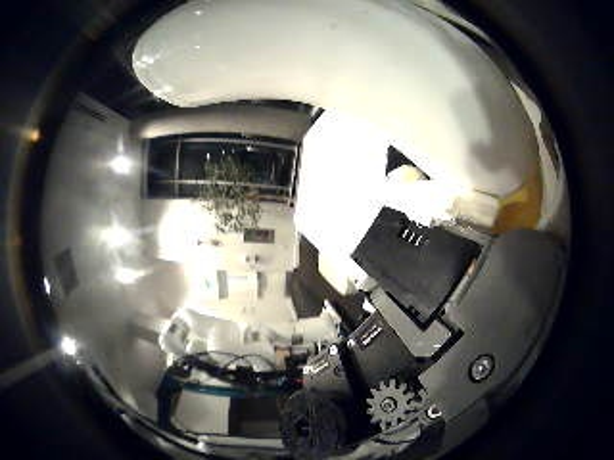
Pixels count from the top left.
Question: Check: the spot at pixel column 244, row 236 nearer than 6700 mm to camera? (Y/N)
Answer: Y

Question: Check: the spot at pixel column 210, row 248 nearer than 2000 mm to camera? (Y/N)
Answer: N

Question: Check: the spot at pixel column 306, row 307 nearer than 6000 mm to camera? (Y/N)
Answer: Y

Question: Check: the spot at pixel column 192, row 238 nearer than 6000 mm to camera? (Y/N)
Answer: Y

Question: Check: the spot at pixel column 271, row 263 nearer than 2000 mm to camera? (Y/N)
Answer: N

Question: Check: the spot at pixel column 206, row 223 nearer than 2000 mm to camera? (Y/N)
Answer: N

